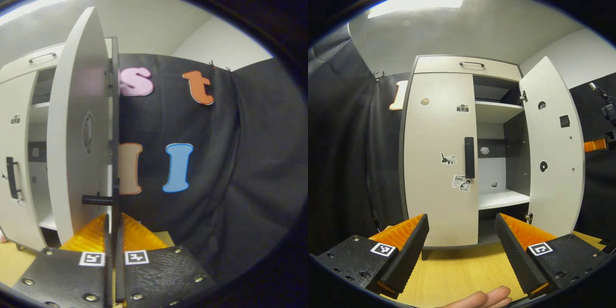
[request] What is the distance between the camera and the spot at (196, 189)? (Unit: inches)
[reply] 30.3 in
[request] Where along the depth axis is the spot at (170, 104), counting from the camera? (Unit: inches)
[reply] 27.8 in
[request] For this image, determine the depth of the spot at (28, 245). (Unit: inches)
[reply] 8.0 in
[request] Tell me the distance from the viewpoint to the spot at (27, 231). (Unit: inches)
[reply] 8.2 in
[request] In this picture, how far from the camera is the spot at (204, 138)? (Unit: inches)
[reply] 29.7 in
